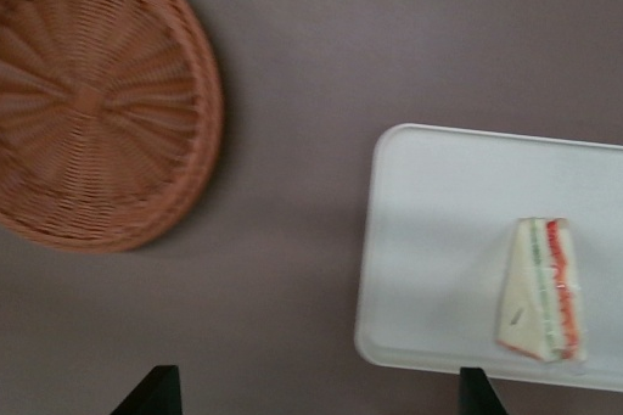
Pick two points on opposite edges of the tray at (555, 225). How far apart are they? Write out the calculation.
True span ≈ 26.8 cm
Opposite edges: (539, 381), (564, 140)
Span in the image = sqrt((564 - 539)^2 + (381 - 140)^2) = 242 px
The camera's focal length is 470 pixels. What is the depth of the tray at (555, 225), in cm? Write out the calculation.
Depth = focal length * true span / span in the image = 470 * 26.8 / 242 = 52.0 cm
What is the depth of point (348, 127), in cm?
47.8
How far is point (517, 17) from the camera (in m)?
0.447
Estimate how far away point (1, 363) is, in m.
0.561
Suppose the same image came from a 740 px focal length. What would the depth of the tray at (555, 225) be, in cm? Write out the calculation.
Depth = focal length * true span / span in the image = 740 * 26.8 / 242 = 82.0 cm
